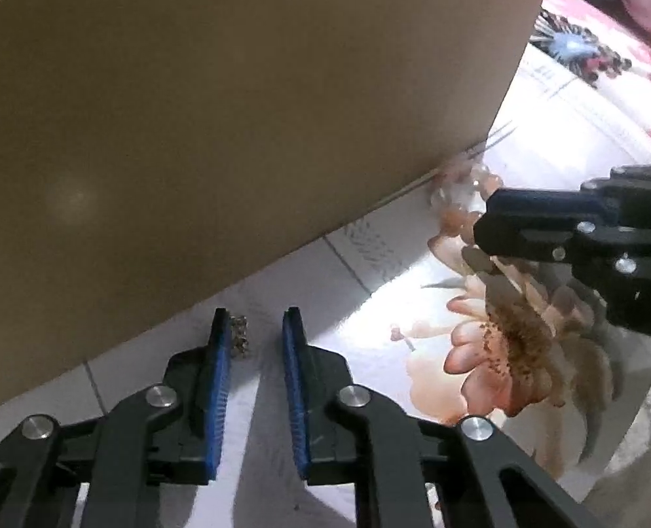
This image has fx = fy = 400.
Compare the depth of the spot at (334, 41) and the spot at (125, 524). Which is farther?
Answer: The spot at (334, 41)
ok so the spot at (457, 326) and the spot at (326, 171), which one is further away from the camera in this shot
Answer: The spot at (457, 326)
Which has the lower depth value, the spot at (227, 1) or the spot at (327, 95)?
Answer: The spot at (227, 1)
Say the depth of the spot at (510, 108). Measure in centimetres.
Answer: 22 cm
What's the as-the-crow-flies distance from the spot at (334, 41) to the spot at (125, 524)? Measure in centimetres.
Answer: 10 cm
